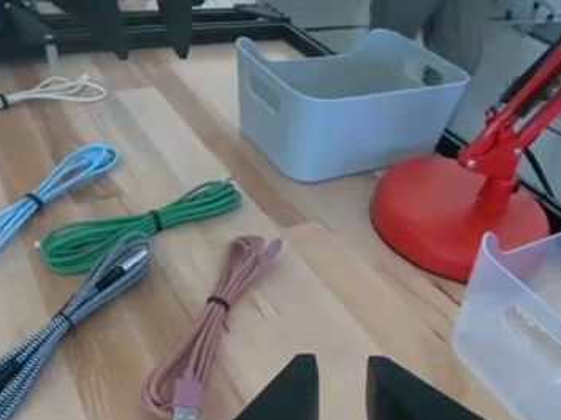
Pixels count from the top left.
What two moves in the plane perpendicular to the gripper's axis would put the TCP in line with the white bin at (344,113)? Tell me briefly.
You'd move 3.0 cm right and 4.1 cm up.
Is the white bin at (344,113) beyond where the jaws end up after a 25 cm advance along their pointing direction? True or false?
true
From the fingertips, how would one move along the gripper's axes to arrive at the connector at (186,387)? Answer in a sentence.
The displacement from the fingertips to the connector at (186,387) in the end-effector frame is 6.7 cm left, 8.8 cm down and 14.1 cm forward.
